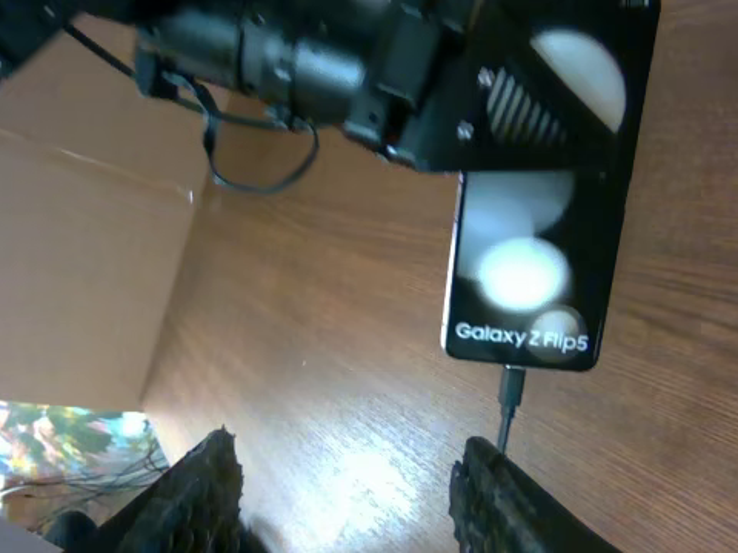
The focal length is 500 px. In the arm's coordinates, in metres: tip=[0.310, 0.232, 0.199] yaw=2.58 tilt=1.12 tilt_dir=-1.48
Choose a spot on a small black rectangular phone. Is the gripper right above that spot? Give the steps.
Small black rectangular phone: pixel (538, 217)
Spot straight below the gripper: (723, 464)
Error right in the image ≈ -0.023 m
Error up in the image ≈ 0.102 m
Image right, in the arm's axes = (cos(yaw), sin(yaw)) = (cos(2.58), sin(2.58)) = (-0.846, 0.533)
Image up, in the arm's axes = (-sin(yaw), cos(yaw)) = (-0.533, -0.846)
Move = error right × image right + error up × image up = -0.023 × (-0.846, 0.533) + 0.102 × (-0.533, -0.846) = (-0.035, -0.099) m
Target = tip + move = (0.310, 0.232) + (-0.035, -0.099) = (0.275, 0.133) m
Distance to move = √((-0.035)² + (-0.099)²) = 0.105 m
Lined up (within 0.02 m)? 0.105 ≥ 0.02, so no
